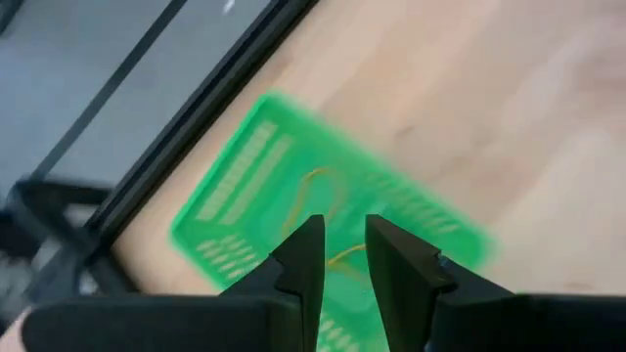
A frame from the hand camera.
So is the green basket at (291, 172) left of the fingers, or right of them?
left
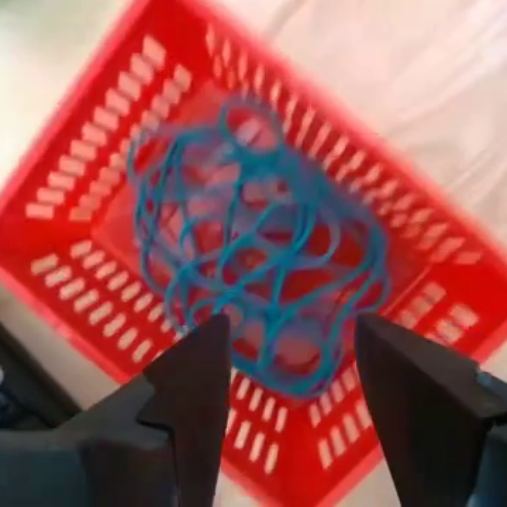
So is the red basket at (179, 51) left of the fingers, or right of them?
left
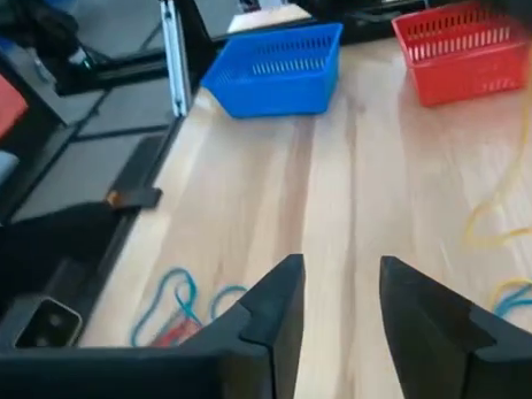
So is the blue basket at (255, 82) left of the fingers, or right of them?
left
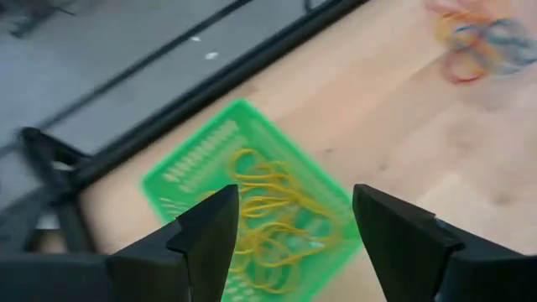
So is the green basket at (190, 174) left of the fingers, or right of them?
left
